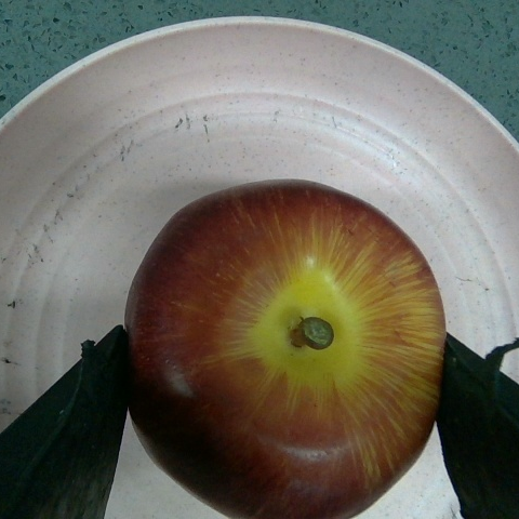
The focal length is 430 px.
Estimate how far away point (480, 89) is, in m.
0.191
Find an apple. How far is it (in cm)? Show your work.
Pixel: (284, 314)
Endpoints: (130, 349), (442, 349)
Size in pixels = 442 - 130 = 312 px
Physical size ≈ 6.4 cm
Distance from the camera = focal length · physical size / size in pixels = 430 · 6.4 / 312 = 8.8 cm
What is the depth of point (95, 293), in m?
0.143
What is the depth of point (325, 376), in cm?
8.2
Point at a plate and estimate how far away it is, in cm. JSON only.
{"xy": [182, 112], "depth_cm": 15.2}
